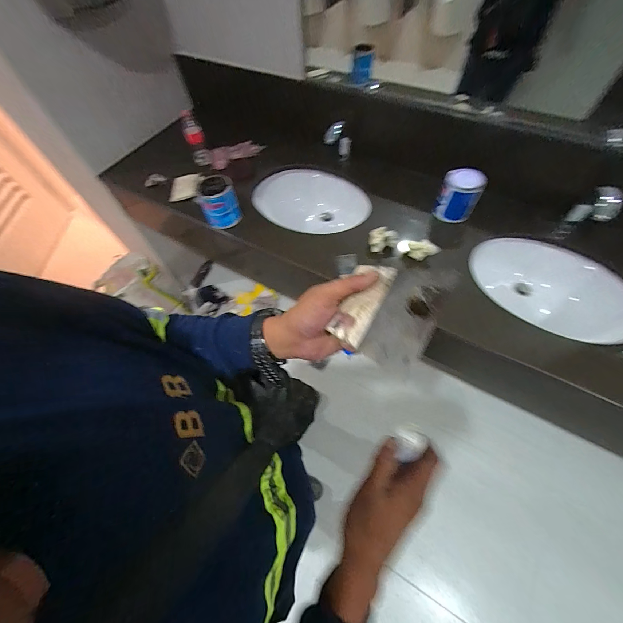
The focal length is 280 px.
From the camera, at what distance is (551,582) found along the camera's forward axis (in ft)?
3.551

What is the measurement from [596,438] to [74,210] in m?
3.327

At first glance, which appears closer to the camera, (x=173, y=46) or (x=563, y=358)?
(x=563, y=358)

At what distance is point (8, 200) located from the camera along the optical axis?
1.824 m

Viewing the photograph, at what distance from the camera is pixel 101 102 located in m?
1.098

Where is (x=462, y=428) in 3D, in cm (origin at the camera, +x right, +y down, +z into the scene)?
(78.0, 60.4, 145.6)

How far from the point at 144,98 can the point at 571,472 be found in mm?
2419

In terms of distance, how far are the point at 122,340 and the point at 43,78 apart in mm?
1330

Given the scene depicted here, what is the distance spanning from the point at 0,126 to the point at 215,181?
5.311 ft

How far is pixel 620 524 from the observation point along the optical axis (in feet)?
3.832

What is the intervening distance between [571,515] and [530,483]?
0.165 meters

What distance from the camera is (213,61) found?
1.149m

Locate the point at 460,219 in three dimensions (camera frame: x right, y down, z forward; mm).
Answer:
(483, -300, 922)

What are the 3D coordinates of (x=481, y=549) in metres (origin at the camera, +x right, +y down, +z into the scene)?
(0.727, 1.019, 1.202)

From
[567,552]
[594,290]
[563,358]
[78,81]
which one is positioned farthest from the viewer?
[567,552]

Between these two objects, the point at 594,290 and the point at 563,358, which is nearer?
the point at 563,358

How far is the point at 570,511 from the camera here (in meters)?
1.224

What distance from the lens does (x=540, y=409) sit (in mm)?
1367

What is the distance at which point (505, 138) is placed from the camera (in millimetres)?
912

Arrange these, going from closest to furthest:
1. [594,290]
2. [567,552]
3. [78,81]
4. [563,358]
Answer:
[563,358], [594,290], [78,81], [567,552]

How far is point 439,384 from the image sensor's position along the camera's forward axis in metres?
1.542

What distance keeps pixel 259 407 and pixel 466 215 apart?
889 millimetres

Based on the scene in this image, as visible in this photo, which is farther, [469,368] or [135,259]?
[135,259]
